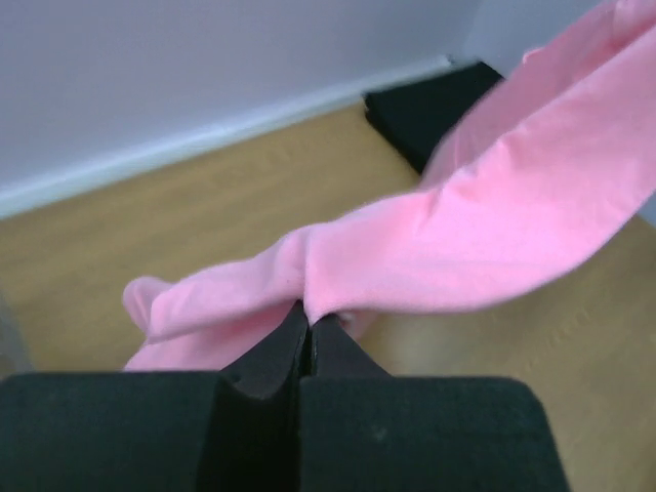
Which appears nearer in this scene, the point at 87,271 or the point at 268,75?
the point at 87,271

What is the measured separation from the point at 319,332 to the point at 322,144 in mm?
621

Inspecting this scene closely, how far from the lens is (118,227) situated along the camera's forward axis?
1.776 ft

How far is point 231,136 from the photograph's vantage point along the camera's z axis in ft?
2.187

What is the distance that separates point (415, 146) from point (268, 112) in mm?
257

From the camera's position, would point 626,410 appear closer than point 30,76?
No

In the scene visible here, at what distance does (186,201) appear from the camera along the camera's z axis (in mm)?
581

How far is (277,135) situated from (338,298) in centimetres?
59.4

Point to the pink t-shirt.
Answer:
(482, 236)

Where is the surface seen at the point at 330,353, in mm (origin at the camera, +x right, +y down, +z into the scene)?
(0, 22, 88)

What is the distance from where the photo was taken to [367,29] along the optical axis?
0.679 meters

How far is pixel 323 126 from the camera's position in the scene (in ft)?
2.343

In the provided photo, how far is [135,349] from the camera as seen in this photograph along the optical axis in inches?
17.89

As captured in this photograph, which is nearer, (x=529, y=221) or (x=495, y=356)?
(x=529, y=221)

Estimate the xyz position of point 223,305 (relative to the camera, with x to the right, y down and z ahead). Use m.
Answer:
(-0.041, 0.021, 0.155)

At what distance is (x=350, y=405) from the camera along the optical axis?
0.032m

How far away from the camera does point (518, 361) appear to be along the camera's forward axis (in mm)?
508

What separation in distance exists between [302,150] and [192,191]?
7.69 inches
